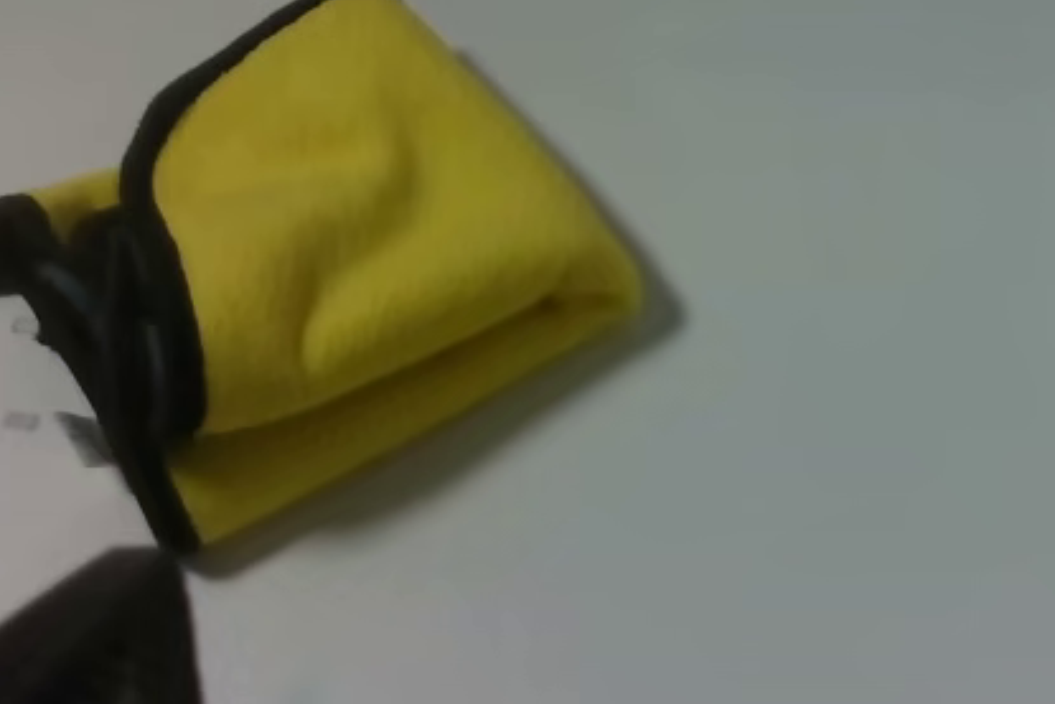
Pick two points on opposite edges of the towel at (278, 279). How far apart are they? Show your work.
Actual size ~ 14.6 cm
Edge pixels: (89, 403), (524, 120)
Apparent size = sqrt((524 - 89)**2 + (403 - 120)**2) = 519 px
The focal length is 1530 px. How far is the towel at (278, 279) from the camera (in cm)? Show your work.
Depth = focal length * actual size / apparent size = 1530 * 14.6 / 519 = 43.0 cm
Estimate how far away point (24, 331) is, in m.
0.474
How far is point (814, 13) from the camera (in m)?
0.532
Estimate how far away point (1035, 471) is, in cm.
40.8
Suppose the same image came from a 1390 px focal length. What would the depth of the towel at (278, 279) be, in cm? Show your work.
Depth = focal length * actual size / apparent size = 1390 * 14.6 / 519 = 39.1 cm
